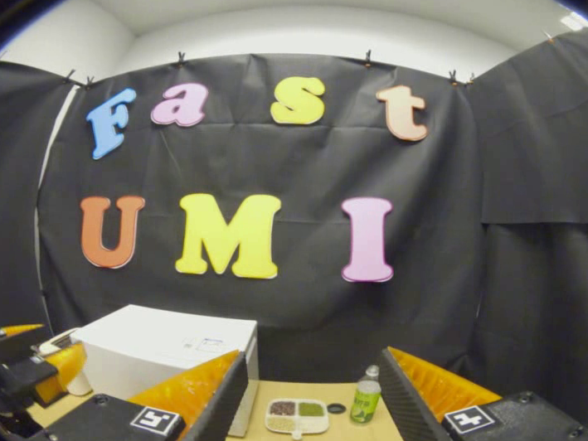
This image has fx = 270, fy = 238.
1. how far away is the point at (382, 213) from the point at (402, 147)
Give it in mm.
294 millimeters.
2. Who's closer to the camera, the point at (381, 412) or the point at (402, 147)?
The point at (381, 412).
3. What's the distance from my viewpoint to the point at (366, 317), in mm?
808 millimeters.
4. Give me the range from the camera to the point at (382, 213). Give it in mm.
839 millimeters.
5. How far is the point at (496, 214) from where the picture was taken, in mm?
725 millimeters.
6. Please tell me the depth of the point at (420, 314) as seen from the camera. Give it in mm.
789 millimeters.
